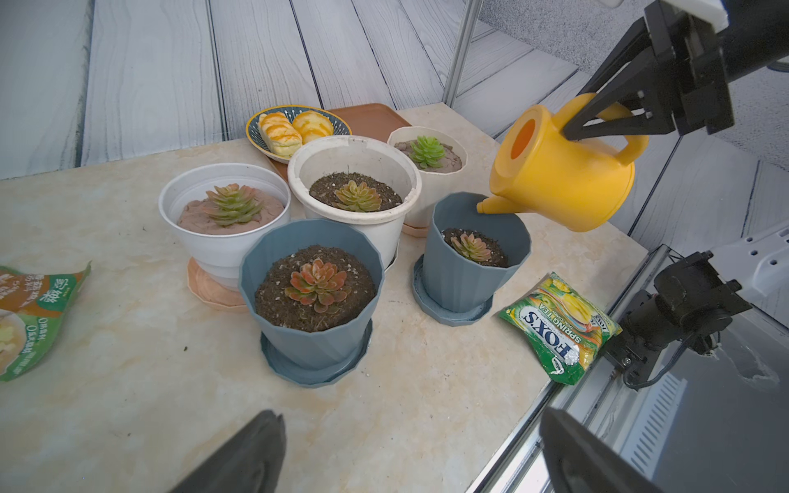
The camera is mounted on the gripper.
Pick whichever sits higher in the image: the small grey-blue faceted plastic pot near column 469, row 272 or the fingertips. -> The small grey-blue faceted plastic pot near column 469, row 272 is higher in the image.
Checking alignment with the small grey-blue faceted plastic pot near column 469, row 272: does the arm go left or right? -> It's right for the small grey-blue faceted plastic pot near column 469, row 272.
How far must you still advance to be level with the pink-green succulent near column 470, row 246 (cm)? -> 28.5 cm or so.
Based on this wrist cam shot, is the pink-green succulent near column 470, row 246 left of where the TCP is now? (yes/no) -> No.
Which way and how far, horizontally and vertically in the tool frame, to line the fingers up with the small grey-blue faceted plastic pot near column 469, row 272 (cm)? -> Aligning the claw with the small grey-blue faceted plastic pot near column 469, row 272 in gripper coordinates takes 7.7 cm right and 7.0 cm down.
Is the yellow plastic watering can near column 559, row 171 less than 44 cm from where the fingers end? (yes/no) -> Yes.
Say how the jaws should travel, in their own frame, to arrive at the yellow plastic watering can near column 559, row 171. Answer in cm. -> In the gripper frame, the offset from the fingertips to the yellow plastic watering can near column 559, row 171 is 15.5 cm right, 3.9 cm up and 22.1 cm forward.
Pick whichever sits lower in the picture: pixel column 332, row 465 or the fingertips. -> In the picture, pixel column 332, row 465 appears lower than the fingertips.
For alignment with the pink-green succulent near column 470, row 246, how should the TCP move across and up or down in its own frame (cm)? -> The sideways and vertical offset from the gripper's axis to the pink-green succulent near column 470, row 246 is 9.2 cm right and 6.7 cm down.
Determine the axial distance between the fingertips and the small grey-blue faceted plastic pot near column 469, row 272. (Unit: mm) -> It's 222 mm.
